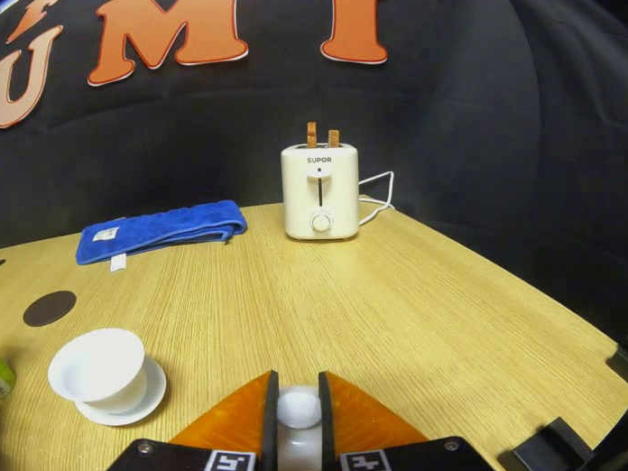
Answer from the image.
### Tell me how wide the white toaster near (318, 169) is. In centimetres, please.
11.9 cm

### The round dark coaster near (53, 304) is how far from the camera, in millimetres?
297 mm

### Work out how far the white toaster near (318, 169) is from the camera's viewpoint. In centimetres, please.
42.2 cm

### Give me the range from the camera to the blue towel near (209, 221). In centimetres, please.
51.8 cm

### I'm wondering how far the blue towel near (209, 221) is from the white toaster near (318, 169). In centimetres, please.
22.9 cm

